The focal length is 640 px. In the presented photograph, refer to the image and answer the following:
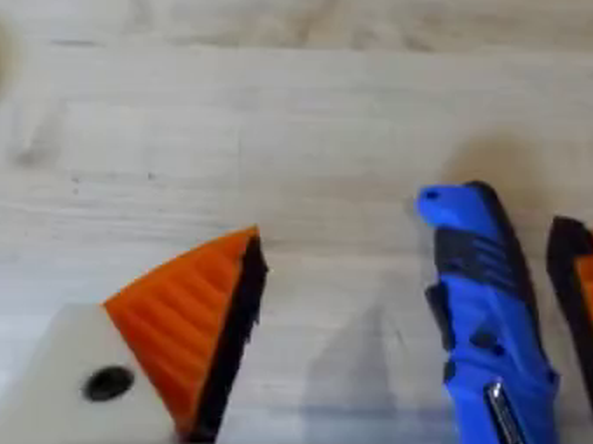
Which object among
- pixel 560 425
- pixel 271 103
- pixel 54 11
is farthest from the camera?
pixel 54 11

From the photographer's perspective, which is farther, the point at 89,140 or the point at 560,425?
the point at 89,140

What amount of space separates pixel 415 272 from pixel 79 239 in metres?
0.201

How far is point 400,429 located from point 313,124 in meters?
0.188

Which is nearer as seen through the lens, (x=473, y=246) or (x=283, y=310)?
(x=473, y=246)

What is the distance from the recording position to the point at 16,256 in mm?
407

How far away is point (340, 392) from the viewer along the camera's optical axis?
34.7 cm

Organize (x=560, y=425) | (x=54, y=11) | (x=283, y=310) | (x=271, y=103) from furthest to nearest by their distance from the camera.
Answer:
(x=54, y=11), (x=271, y=103), (x=283, y=310), (x=560, y=425)

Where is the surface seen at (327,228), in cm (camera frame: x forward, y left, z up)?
(37.8, -1.8, -0.4)

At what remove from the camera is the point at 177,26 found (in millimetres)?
443

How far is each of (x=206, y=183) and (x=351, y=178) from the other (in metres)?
0.088

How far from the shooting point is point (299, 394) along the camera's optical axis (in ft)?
1.152

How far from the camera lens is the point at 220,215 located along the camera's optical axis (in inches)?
15.46

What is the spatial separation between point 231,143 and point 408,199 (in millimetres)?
117

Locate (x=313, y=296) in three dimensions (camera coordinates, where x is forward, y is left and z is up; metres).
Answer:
(0.366, -0.010, -0.043)

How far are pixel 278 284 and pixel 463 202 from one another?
0.116 meters

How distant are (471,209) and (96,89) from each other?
25.8 centimetres

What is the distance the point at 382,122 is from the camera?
39.3 centimetres

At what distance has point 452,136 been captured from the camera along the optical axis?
0.382 m

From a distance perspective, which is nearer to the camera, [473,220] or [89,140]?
[473,220]

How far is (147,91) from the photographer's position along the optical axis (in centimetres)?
43.0

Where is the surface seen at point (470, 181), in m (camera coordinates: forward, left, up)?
(0.338, -0.094, 0.022)

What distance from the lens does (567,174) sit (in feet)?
1.185
